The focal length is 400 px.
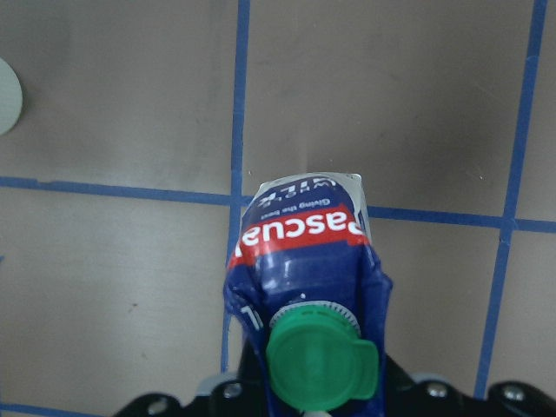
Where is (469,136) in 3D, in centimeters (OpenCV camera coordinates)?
(15.8, -6.1, 33.4)

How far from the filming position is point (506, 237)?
0.34 m

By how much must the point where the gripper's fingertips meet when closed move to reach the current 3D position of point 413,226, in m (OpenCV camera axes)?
(0.104, -0.043, 0.190)

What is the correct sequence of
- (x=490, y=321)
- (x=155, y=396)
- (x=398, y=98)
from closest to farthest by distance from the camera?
(x=155, y=396) → (x=398, y=98) → (x=490, y=321)

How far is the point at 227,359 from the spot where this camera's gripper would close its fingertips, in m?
0.25

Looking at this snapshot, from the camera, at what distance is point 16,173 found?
0.38m

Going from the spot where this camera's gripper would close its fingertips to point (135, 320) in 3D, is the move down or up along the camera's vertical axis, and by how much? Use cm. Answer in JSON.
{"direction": "down", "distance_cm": 4.9}

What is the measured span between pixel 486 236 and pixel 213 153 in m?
0.25

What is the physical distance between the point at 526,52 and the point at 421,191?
0.14 meters

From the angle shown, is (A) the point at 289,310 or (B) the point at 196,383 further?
(B) the point at 196,383

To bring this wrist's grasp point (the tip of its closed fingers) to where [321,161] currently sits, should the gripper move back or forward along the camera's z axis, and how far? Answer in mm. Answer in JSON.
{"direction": "forward", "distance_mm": 189}

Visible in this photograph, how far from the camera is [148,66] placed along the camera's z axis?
34.9 centimetres

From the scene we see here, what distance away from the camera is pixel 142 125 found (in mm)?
358

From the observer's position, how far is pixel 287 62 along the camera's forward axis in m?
0.34

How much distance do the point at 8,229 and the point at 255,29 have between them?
0.30 m

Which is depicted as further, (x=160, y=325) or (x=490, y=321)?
(x=160, y=325)

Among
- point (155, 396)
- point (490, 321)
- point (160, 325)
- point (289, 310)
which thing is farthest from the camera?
point (160, 325)

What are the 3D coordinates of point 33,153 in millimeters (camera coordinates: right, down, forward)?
(-227, -52, 372)

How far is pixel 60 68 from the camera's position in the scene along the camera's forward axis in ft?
1.17

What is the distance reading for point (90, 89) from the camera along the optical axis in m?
0.36

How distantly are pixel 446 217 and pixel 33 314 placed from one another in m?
0.40

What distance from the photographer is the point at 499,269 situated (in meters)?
0.35

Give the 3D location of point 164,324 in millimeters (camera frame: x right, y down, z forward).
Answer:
(-110, 110, 388)

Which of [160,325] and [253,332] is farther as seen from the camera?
[160,325]

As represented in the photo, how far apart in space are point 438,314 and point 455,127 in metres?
0.16

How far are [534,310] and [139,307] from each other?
360 mm

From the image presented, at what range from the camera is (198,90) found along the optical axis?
34.9cm
